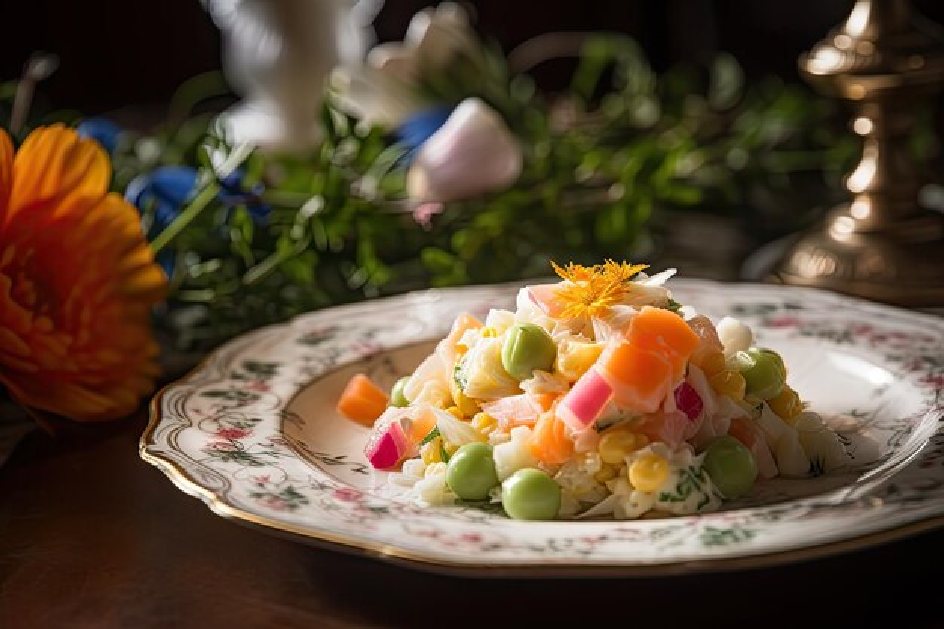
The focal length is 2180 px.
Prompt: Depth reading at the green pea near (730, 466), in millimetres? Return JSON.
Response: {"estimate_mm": 423}

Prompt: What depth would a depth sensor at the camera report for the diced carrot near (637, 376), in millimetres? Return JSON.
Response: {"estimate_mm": 417}

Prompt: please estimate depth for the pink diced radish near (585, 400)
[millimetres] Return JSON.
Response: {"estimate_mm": 419}

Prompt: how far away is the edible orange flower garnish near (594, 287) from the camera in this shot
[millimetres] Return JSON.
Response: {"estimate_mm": 441}

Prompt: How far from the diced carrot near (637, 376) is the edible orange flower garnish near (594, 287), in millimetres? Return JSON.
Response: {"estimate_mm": 31}

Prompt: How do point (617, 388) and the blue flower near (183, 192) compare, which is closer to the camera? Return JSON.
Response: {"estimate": "point (617, 388)"}

